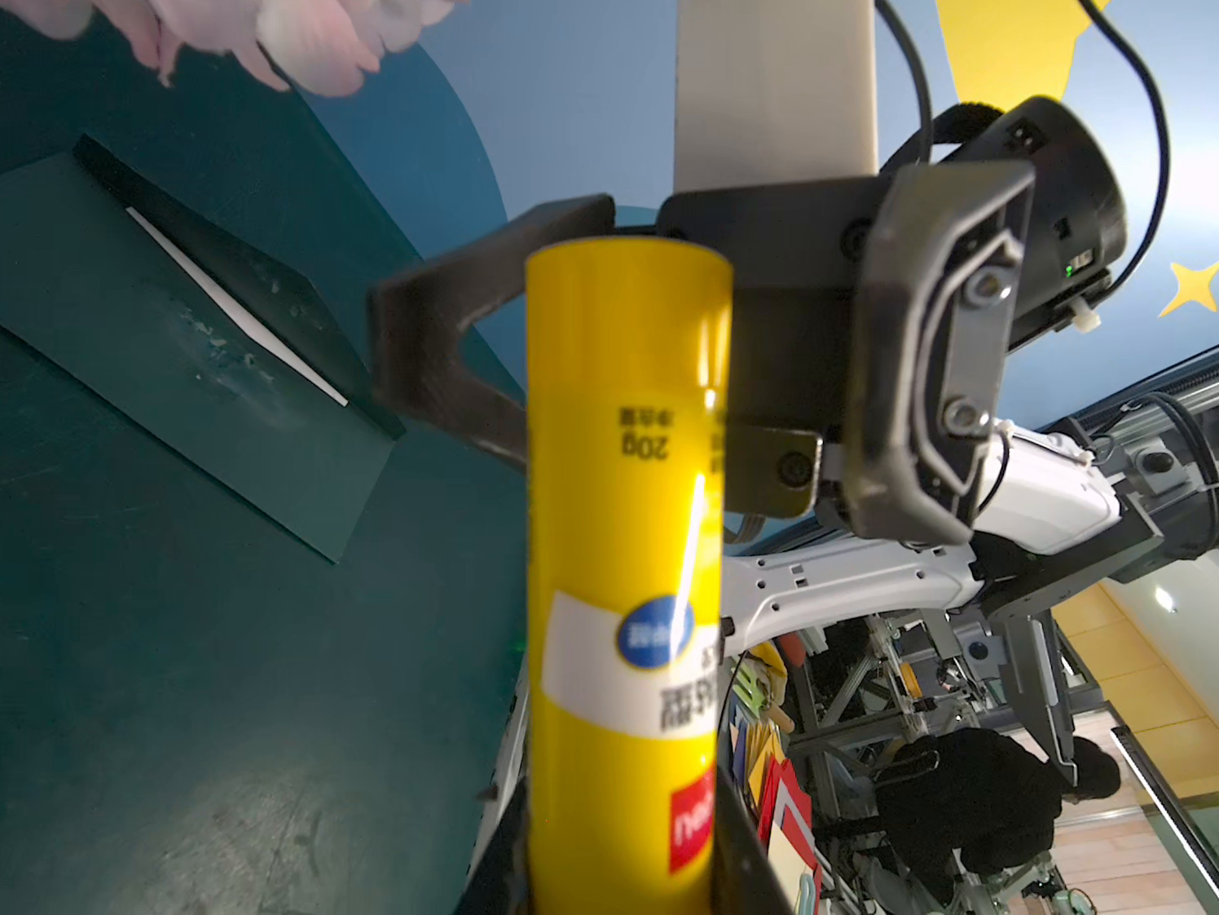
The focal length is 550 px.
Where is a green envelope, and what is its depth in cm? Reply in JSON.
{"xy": [33, 244], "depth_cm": 25.3}
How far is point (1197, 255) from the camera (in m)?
0.533
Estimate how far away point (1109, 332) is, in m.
0.588
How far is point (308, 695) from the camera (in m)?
0.280
